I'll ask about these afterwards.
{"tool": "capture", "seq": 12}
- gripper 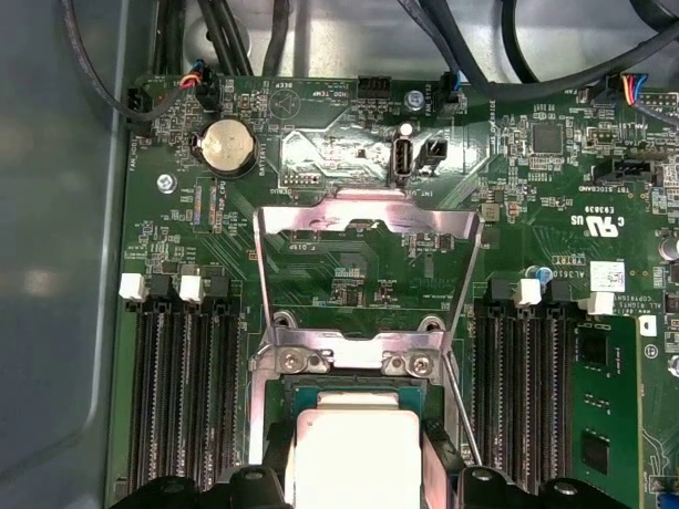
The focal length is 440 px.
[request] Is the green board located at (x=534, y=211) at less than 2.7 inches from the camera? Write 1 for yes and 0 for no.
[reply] 0
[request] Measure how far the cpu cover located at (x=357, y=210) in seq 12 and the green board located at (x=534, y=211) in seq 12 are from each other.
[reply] 2.7 inches
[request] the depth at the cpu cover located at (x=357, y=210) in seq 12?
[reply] 6.5 inches
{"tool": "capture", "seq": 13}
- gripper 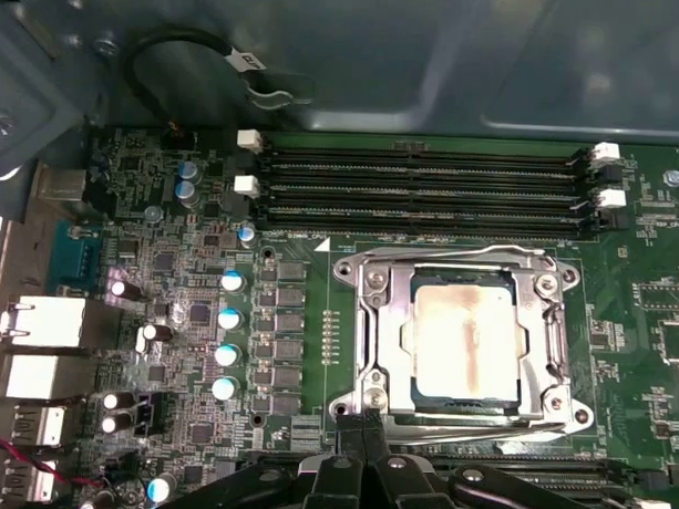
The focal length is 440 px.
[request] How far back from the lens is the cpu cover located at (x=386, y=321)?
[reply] 6.8 inches
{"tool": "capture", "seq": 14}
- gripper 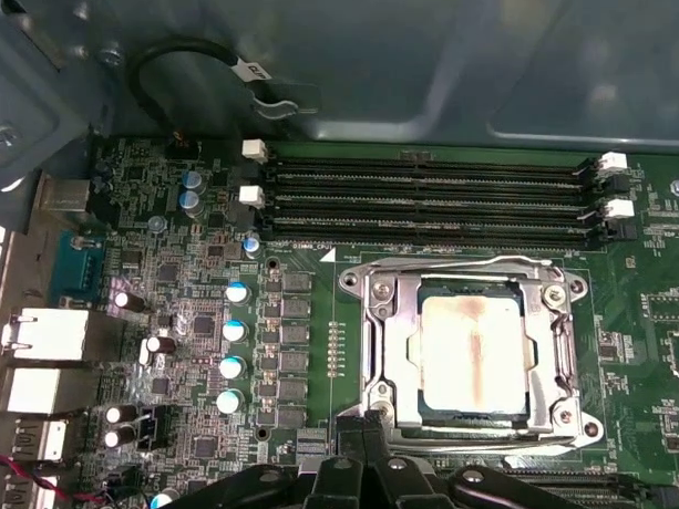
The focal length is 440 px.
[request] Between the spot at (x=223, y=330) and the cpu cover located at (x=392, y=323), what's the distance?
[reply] 2.6 inches
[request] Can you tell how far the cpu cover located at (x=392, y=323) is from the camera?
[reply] 6.7 inches
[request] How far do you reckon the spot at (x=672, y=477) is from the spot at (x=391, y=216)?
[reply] 5.8 inches
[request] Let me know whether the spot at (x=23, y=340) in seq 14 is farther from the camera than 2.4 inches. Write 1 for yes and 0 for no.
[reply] 1
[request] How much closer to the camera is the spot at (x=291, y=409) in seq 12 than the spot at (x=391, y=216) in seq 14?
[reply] 1.2 inches
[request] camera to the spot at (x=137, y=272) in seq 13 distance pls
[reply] 7.1 inches
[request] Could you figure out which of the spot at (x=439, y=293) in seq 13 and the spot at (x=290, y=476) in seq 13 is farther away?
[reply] The spot at (x=439, y=293) in seq 13
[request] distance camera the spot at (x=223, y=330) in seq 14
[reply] 6.5 inches
